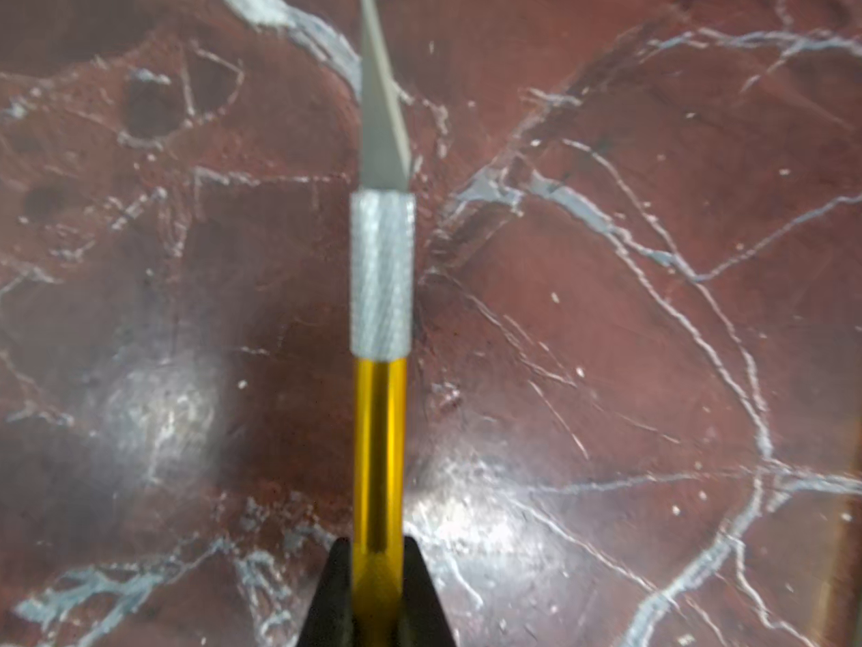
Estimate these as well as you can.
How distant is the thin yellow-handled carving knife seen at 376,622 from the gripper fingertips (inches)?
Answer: 0.9
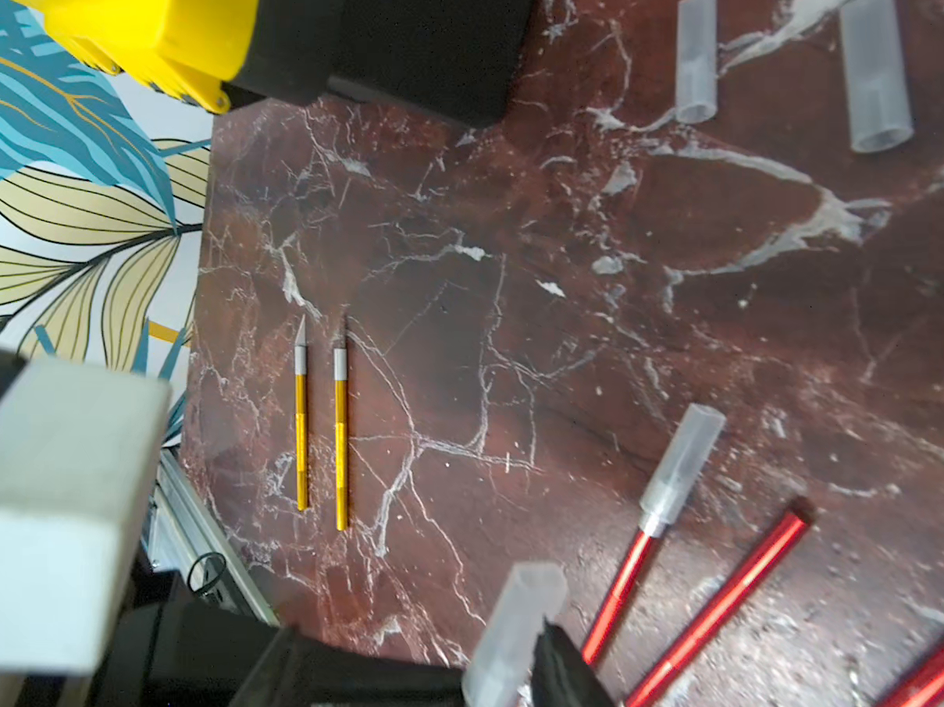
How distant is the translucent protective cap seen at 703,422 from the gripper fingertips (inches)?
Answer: 5.3
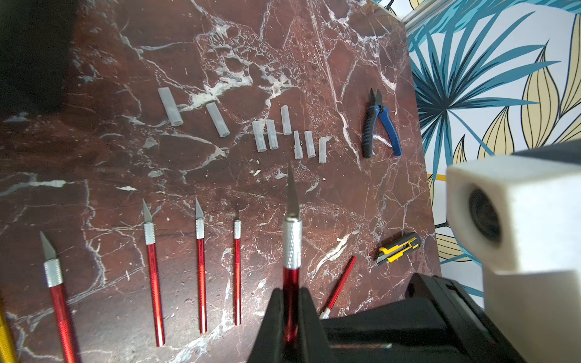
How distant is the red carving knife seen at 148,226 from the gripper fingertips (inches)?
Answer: 7.1
